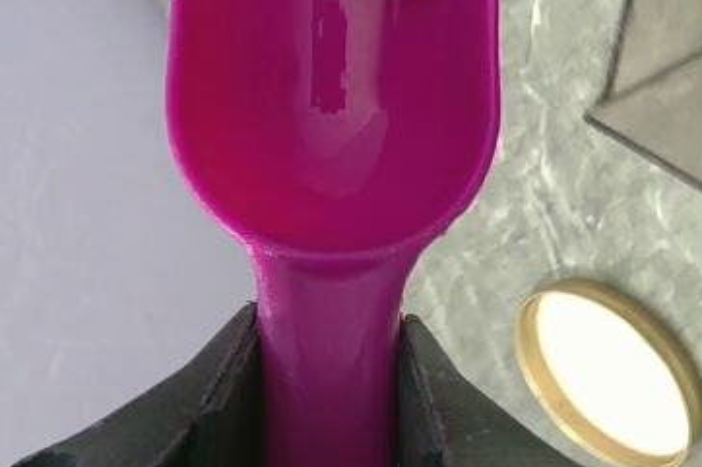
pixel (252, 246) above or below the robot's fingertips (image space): above
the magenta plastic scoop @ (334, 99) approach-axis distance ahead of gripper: 3.3 cm
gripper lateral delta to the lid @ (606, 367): 10.1 cm right
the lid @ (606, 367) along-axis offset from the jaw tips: 7.4 cm
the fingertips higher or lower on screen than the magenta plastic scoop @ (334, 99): lower
